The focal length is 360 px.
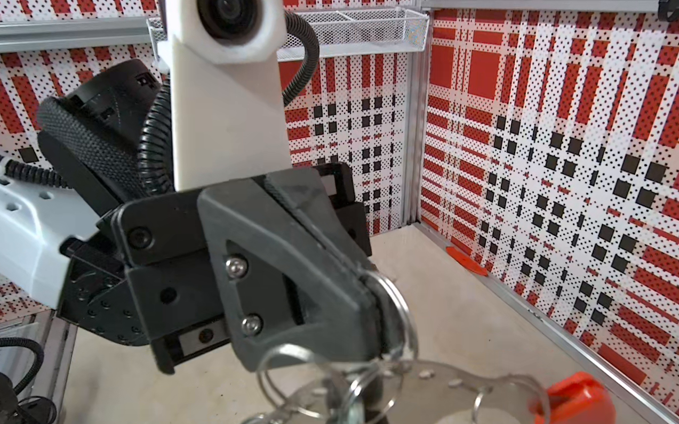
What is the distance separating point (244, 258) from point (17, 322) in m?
0.775

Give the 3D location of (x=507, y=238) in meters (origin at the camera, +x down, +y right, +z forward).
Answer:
(0.051, 0.330, 0.688)

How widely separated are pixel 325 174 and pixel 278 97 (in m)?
0.044

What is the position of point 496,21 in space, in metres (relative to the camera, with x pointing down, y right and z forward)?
(-0.294, 0.262, 0.607)

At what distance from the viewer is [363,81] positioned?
2.500 ft

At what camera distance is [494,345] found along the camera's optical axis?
0.556m

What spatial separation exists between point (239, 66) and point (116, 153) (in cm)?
9.3

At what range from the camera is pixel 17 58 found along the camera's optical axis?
539 millimetres

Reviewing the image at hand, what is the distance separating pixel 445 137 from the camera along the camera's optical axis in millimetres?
784

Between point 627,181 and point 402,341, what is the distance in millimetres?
546

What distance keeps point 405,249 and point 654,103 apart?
477mm

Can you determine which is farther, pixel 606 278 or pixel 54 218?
pixel 606 278

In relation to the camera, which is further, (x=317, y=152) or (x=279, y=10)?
(x=317, y=152)

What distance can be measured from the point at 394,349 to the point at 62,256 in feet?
0.730

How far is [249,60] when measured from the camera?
0.131 meters

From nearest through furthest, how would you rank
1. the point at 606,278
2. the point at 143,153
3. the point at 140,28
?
the point at 143,153
the point at 606,278
the point at 140,28

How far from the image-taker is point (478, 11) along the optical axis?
63.5cm

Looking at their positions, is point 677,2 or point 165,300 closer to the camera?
point 165,300

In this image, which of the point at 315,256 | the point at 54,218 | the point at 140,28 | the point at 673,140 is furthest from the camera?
the point at 140,28

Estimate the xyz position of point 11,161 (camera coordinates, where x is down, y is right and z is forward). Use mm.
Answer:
(-27, -198, 229)

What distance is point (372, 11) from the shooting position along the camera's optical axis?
70.1cm

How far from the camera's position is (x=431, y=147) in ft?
2.732

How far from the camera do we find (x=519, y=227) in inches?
25.93
